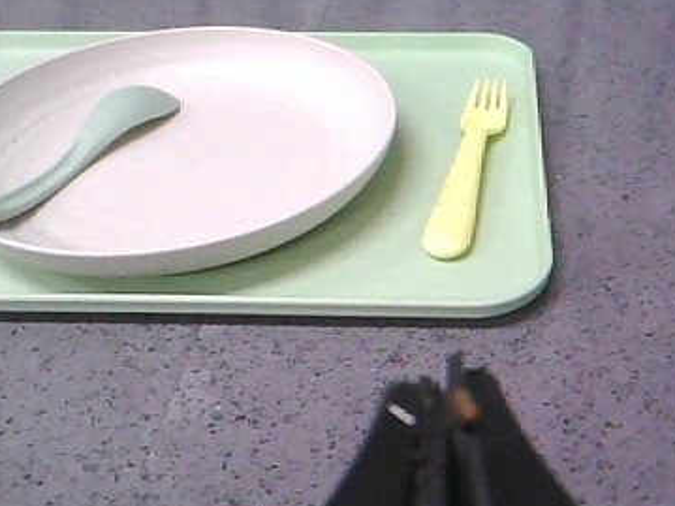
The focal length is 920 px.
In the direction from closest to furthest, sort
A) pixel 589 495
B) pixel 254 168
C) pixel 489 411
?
pixel 489 411, pixel 589 495, pixel 254 168

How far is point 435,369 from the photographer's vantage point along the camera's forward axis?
0.363m

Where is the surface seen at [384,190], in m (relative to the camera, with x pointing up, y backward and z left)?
(0.031, -0.461, -0.023)

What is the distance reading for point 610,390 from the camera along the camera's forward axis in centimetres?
34.6

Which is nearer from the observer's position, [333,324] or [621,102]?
[333,324]

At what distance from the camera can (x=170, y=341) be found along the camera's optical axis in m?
0.389

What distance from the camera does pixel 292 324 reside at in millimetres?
391

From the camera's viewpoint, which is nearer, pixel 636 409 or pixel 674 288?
pixel 636 409

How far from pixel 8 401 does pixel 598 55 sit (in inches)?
15.51

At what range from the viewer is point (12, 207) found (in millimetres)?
463

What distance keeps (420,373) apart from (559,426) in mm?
58

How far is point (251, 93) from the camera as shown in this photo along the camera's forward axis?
551 millimetres

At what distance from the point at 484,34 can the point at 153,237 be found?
0.256m

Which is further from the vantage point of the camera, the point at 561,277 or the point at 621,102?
the point at 621,102

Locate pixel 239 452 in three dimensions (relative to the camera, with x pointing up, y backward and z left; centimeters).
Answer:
(-7.0, -34.0, 3.4)

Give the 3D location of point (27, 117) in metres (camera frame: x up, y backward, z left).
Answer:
(0.075, -0.524, 0.169)

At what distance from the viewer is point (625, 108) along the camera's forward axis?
20.26 inches

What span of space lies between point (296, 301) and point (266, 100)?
19.5 cm

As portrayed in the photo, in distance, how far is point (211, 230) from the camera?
0.446 metres

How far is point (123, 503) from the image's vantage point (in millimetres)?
328

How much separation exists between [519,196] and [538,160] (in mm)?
23

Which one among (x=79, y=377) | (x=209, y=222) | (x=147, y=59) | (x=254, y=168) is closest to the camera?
(x=79, y=377)

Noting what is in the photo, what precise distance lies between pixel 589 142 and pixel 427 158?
0.089 m
